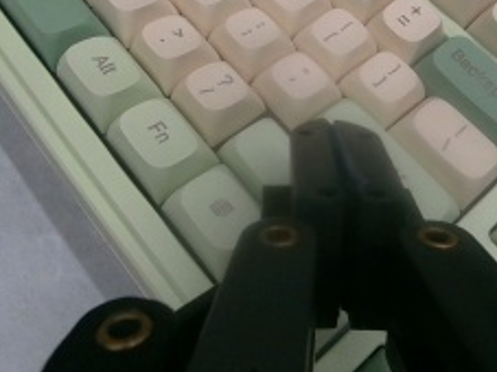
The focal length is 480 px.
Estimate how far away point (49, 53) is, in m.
0.120
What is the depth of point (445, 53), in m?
0.129
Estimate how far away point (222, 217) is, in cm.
10.2
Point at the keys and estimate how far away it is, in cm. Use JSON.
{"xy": [266, 18], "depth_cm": 13.0}
